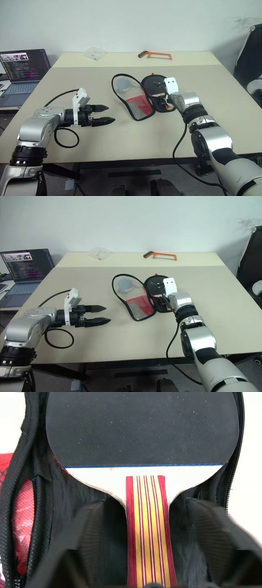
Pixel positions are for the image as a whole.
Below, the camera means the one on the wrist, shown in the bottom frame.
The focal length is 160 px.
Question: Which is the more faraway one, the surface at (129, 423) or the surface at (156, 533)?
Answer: the surface at (129, 423)

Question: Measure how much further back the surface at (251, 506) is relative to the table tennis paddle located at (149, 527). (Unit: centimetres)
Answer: 4.0 centimetres

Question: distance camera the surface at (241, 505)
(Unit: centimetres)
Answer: 13.9 centimetres

